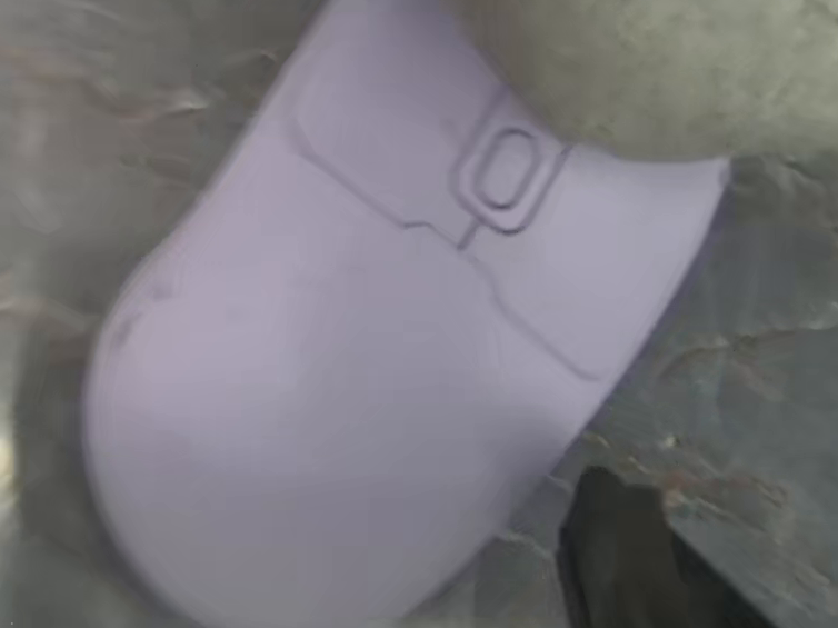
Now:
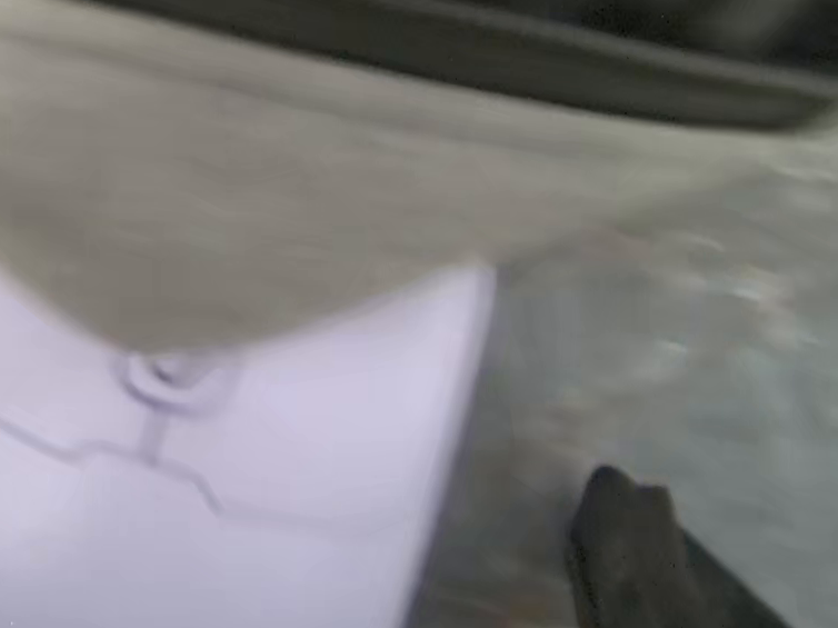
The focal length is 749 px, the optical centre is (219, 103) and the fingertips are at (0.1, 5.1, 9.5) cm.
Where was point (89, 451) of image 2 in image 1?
[417, 226]
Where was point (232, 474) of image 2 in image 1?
[515, 283]
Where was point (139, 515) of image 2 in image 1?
[430, 290]
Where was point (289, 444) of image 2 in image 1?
[560, 276]
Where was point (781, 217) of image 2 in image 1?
out of view
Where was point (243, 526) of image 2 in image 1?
[506, 326]
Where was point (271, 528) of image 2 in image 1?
[530, 345]
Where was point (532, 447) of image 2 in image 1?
[706, 356]
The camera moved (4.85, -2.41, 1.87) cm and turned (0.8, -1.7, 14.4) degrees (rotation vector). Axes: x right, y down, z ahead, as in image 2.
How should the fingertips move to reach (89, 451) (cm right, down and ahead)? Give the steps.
In image 1: (417, 226)
Lens distortion: small
With the camera's turn undone = (417, 226) rotated by (-0.8, 1.7, -14.4) degrees = (467, 181)
Shift in x = 467 - 89 = 378 px
Pixels from centre = 467 - 219 = 248 px
Depth = (focal length · move right - pixels from centre · move ahead) / shift = (749 · 4.85 - 248 · 1.87) / 378 = (3632.65 - 463.76) / 378 = 3168.89 / 378 = 8.4 cm
Right of the camera ≈ -1.5 cm
Down from the camera ≈ 3.6 cm
Offset = (right, down, depth) - fingertips = (-1.5, 3.6, 8.4) - (0.1, 5.1, 9.5) = (-1.6, -1.5, -1.1) cm
If I closed now, would that point be between the fingertips? maybe
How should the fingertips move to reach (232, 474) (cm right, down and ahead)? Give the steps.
In image 1: (515, 283)
Lens distortion: small
With the camera's turn undone = (515, 283) rotated by (-0.8, 1.7, -14.4) degrees = (579, 213)
Shift in x = 579 - 232 = 347 px
Pixels from centre = 579 - 219 = 360 px
Depth = (focal length · move right - pixels from centre · move ahead) / shift = (749 · 4.85 - 360 · 1.87) / 347 = (3632.65 - 673.2) / 347 = 2959.45 / 347 = 8.5 cm
Right of the camera ≈ 0.1 cm
Down from the camera ≈ 3.9 cm
Offset = (right, down, depth) - fingertips = (0.1, 3.9, 8.5) - (0.1, 5.1, 9.5) = (0.0, -1.2, -1.0) cm
If I closed now, would that point be between the fingertips? maybe
